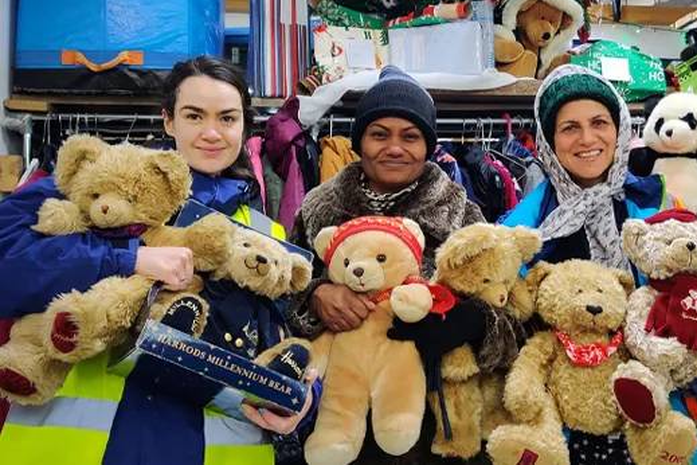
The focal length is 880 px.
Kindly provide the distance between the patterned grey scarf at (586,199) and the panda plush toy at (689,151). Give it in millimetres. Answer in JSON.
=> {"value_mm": 449}
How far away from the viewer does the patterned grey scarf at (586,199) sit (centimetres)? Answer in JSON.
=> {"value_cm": 167.3}
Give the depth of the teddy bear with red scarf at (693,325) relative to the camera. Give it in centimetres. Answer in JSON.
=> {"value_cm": 142.7}
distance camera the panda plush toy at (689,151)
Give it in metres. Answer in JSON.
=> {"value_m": 2.003}
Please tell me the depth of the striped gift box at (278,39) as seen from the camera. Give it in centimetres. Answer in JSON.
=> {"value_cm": 247.7}
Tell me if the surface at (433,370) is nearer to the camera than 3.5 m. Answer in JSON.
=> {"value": true}
